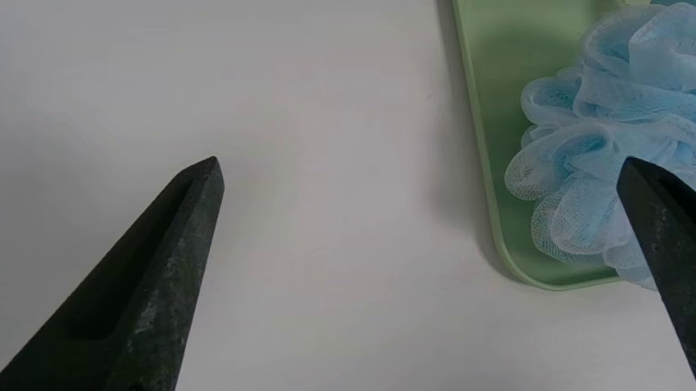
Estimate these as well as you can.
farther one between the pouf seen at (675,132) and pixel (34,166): pixel (34,166)
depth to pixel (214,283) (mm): 276
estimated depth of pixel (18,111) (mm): 277
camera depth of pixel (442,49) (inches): 12
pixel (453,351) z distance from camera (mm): 284
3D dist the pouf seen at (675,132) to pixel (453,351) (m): 0.15
